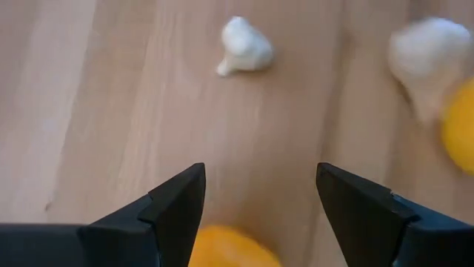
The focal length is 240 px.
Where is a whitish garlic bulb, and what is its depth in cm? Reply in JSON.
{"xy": [249, 50], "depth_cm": 14.7}
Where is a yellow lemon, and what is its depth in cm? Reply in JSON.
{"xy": [458, 119], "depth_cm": 14.5}
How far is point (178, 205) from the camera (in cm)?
7.4
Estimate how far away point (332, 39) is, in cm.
17.6
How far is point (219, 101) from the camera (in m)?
0.18
